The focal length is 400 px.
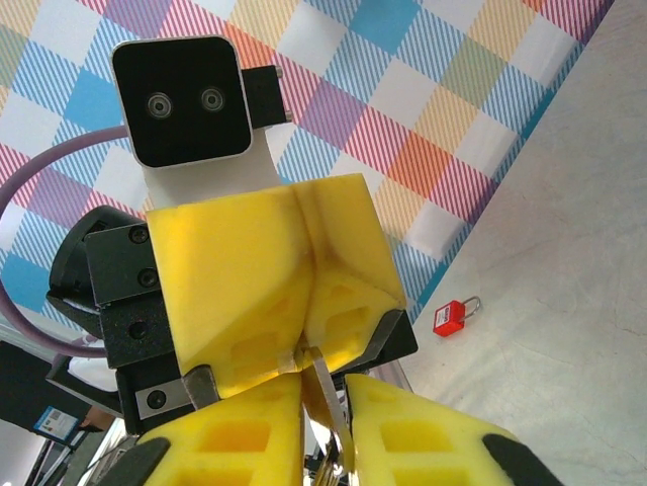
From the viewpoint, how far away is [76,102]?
2.142ft

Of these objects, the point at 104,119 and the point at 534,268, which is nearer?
the point at 534,268

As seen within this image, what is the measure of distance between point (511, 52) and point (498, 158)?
0.175 meters

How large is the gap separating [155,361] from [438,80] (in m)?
0.669

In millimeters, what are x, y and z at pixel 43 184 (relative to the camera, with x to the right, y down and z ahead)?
(-475, -103, 681)

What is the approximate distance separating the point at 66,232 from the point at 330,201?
77.9 cm

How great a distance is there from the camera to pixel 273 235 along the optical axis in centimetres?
6.4

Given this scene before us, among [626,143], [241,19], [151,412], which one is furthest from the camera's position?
[241,19]

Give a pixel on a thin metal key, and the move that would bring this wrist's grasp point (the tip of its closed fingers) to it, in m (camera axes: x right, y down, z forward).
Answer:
(327, 377), offset (0.000, -0.008, -0.012)

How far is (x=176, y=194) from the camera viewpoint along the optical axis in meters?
0.144

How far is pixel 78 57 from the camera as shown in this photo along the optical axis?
63.8 cm

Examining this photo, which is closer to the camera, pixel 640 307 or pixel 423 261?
pixel 640 307

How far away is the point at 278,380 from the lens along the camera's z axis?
8.5 centimetres

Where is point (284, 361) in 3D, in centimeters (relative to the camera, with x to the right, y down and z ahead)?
(-0.8, 2.6, 8.7)

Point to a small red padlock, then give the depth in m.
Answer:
(450, 316), 0.555 m

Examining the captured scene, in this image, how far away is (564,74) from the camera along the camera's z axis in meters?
0.670

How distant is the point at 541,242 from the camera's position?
0.484 metres

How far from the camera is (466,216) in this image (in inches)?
28.30

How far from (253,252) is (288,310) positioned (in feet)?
0.039
